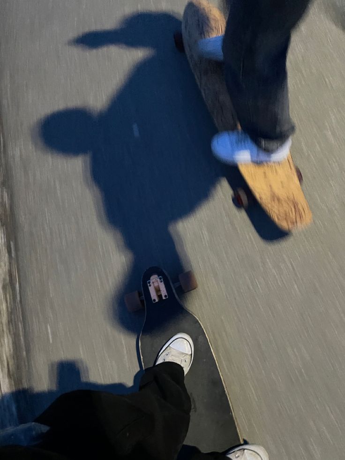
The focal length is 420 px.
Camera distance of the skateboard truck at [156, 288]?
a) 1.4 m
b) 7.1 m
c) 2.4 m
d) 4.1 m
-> a
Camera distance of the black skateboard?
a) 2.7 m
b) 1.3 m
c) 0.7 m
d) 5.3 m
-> b
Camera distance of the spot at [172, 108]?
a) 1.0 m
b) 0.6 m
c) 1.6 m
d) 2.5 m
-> c
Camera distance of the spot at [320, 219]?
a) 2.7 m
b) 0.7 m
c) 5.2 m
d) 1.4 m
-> d
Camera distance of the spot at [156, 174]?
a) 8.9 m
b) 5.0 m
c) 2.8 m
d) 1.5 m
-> d
